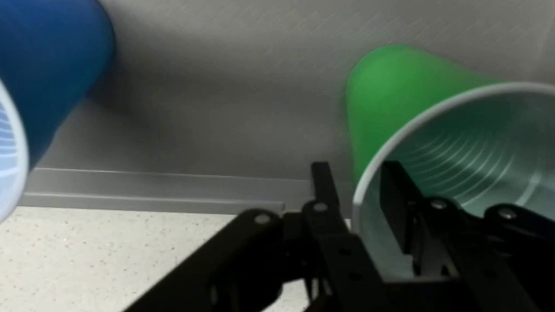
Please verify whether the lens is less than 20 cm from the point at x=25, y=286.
Nope

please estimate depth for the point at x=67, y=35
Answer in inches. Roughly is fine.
Approximately 7 in

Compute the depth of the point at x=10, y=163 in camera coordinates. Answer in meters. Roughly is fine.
Approximately 0.17 m

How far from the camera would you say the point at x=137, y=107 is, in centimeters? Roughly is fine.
Approximately 25 cm

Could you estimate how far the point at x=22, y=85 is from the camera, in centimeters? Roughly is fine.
Approximately 12 cm

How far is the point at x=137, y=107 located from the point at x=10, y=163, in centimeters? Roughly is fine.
Approximately 9 cm

